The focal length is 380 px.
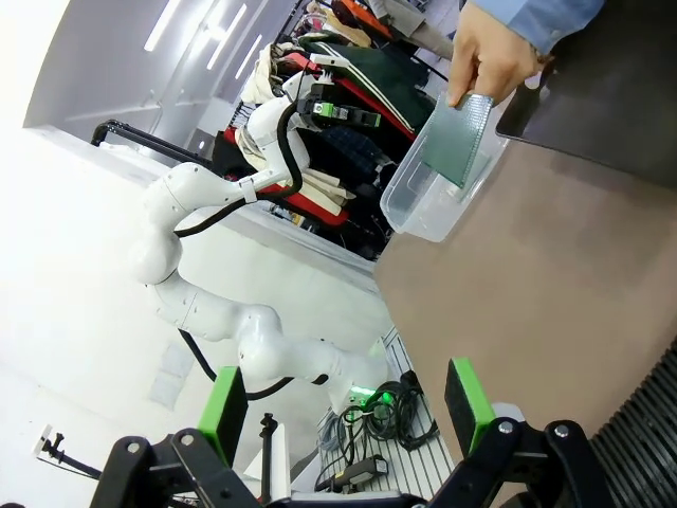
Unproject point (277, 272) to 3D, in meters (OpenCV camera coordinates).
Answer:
(-0.320, 0.048, 1.975)

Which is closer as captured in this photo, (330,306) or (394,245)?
(394,245)

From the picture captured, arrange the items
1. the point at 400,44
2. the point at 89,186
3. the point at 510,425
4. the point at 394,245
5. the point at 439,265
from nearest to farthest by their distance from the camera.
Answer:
the point at 510,425
the point at 439,265
the point at 394,245
the point at 89,186
the point at 400,44

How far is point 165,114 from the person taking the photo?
386.9 cm

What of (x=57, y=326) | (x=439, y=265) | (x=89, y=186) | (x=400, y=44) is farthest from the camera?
(x=400, y=44)

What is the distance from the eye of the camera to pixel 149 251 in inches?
29.11

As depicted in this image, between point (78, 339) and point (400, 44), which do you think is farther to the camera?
point (400, 44)

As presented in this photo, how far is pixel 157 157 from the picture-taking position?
2071 mm

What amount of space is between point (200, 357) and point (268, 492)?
515mm

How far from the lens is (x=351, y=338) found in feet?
7.186

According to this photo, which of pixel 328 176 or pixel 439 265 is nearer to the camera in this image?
pixel 439 265

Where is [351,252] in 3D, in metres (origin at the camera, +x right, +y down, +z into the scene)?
(0.080, -0.070, 2.460)

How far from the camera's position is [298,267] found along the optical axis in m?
1.979

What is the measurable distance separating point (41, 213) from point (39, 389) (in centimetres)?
147.0

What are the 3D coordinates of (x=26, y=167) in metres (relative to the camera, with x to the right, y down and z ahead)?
(-1.709, -0.523, 1.543)

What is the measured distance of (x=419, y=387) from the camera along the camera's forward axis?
0.801 m

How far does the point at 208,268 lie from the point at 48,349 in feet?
4.636

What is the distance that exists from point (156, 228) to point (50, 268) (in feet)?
5.503

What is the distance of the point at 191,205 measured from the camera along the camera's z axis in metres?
0.774

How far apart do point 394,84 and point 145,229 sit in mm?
1328

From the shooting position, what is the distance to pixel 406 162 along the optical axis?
0.844 metres

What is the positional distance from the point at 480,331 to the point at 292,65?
5.225ft

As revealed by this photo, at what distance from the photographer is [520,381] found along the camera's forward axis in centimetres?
43.9
